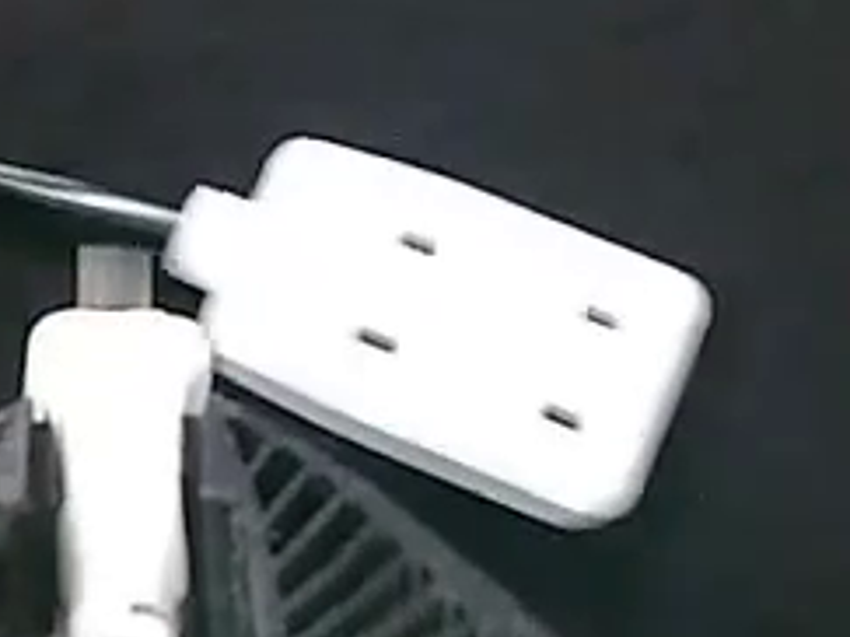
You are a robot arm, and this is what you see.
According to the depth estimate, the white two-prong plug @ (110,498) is 12.1 cm from the camera.
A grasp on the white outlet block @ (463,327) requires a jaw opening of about 3.1 cm.
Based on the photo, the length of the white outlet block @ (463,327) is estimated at 5.8 cm.
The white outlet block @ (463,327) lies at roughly 17.1 cm from the camera.
